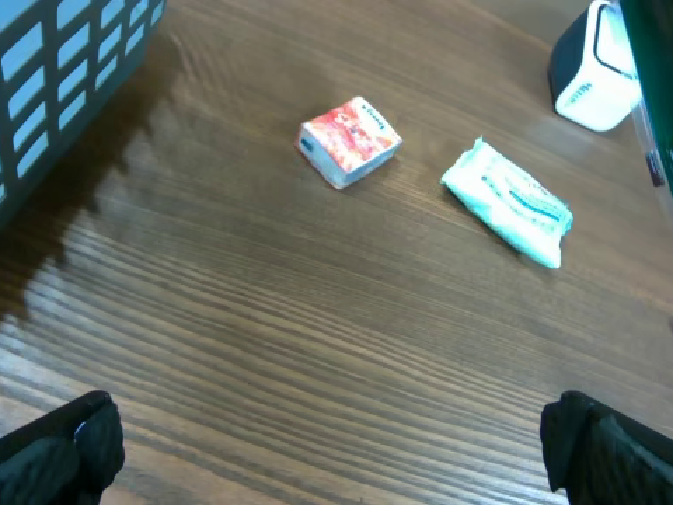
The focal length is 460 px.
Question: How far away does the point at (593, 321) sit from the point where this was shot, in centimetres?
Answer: 39.6 cm

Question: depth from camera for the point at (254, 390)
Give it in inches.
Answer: 10.4 in

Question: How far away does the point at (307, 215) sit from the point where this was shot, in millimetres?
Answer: 338 mm

